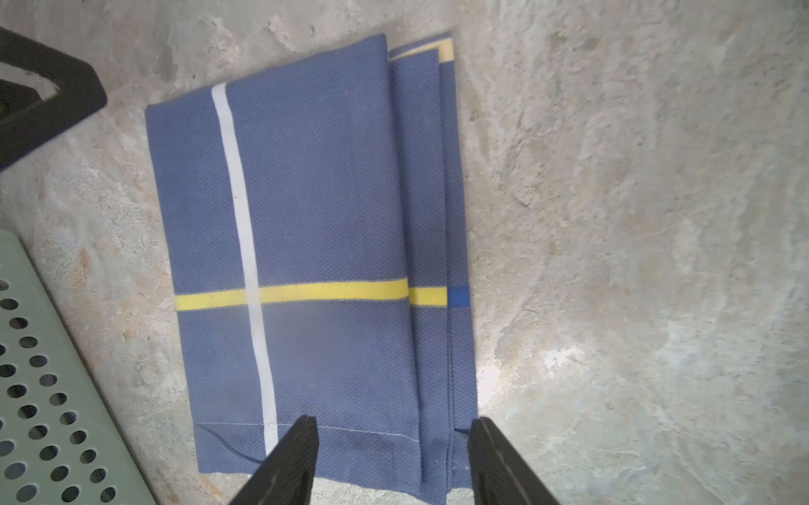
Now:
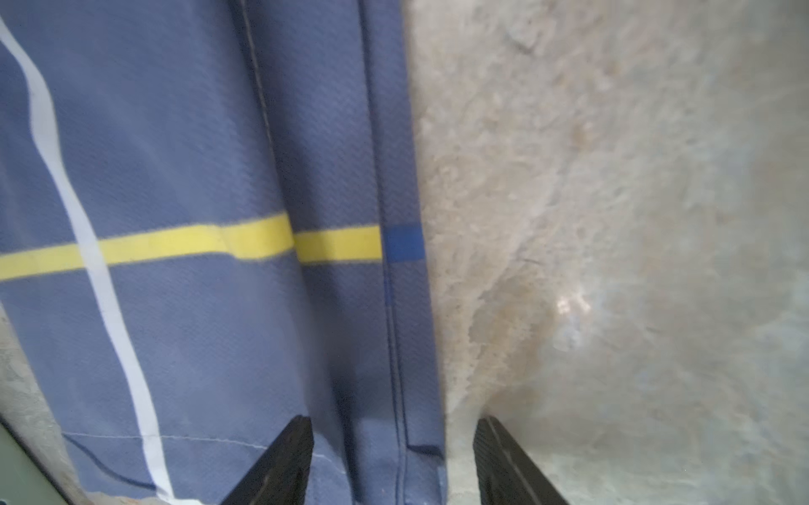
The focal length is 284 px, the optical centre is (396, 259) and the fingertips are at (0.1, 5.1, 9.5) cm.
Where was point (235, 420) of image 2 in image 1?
[336, 411]
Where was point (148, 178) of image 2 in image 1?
[311, 253]
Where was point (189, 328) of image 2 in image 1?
[313, 346]
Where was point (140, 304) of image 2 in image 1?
[280, 329]
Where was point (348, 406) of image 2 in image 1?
[420, 400]
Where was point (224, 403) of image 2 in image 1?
[327, 398]
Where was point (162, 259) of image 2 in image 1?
[303, 301]
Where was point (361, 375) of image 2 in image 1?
[428, 378]
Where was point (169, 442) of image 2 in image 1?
[283, 429]
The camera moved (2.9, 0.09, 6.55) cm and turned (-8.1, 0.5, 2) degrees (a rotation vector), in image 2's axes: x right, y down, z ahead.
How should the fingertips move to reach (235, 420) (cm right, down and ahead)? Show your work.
In image 1: (336, 411)
Lens distortion: small
With the camera's turn undone = (336, 411) rotated by (8.1, -0.5, -2) degrees = (342, 365)
Shift in x = 342 − 235 = 107 px
Pixels from centre = 342 − 396 = -54 px
Depth = (focal length × move right − pixels from centre × move ahead) ÷ shift = (284 × 2.9 − (-54) × 6.55) ÷ 107 = (823.6 − (-353.7)) ÷ 107 = 1177.3 ÷ 107 = 11.0 cm
Right of the camera ≈ -6.2 cm
Down from the camera ≈ 5.8 cm
From the fingertips = (right, down, depth) − fingertips = (-6.2, 5.8, 11.0) − (0.1, 5.1, 9.5) = (-6.3, 0.7, 1.5) cm
Between the fingers? no
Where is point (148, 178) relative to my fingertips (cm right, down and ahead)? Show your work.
In image 1: (311, 253)
Lens distortion: small
With the camera's turn undone = (311, 253) rotated by (8.1, -0.5, -2) degrees = (306, 215)
Shift in x = 306 − 148 = 158 px
Pixels from centre = 306 − 396 = -90 px
Depth = (focal length × move right − pixels from centre × move ahead) ÷ shift = (284 × 2.9 − (-90) × 6.55) ÷ 158 = (823.6 − (-589.5)) ÷ 158 = 1413.1 ÷ 158 = 8.9 cm
Right of the camera = (x − centre x) × depth ÷ focal length = (148 − 396) × 8.9 ÷ 284 = -7.8 cm
Down from the camera = (y − centre y) × depth ÷ focal length = (178 − 259) × 8.9 ÷ 284 = -2.5 cm
From the fingertips = (right, down, depth) − fingertips = (-7.8, -2.5, 8.9) − (0.1, 5.1, 9.5) = (-7.9, -7.6, -0.6) cm
Between the fingers? no
